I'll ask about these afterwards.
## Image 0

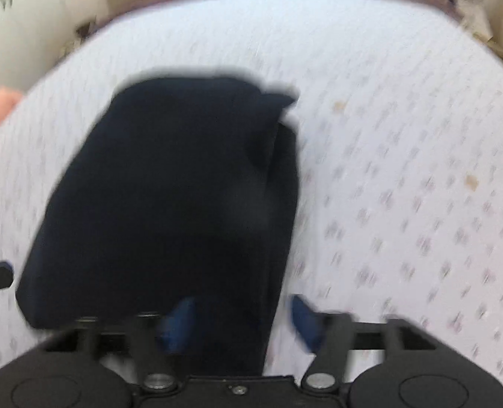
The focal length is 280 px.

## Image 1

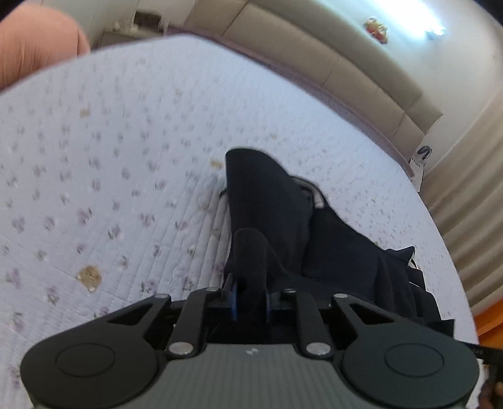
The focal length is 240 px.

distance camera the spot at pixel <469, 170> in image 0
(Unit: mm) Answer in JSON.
{"estimate_mm": 282}
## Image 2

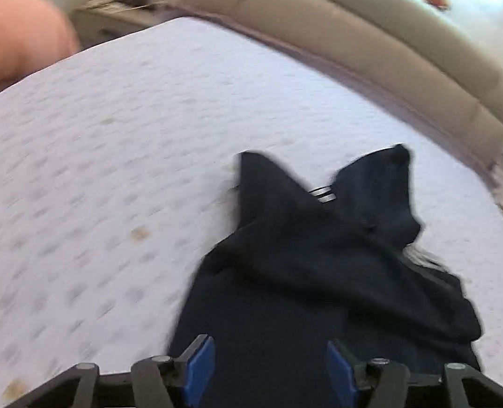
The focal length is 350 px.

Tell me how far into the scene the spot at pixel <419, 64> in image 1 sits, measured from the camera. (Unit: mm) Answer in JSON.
{"estimate_mm": 1153}
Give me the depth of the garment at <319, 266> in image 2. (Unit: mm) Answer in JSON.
{"estimate_mm": 437}
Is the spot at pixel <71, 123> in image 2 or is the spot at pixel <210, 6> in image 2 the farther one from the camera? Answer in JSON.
{"estimate": "spot at pixel <210, 6> in image 2"}
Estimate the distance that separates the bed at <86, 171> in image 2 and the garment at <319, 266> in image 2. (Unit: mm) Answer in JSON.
{"estimate_mm": 322}
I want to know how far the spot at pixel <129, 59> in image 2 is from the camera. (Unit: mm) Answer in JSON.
{"estimate_mm": 769}
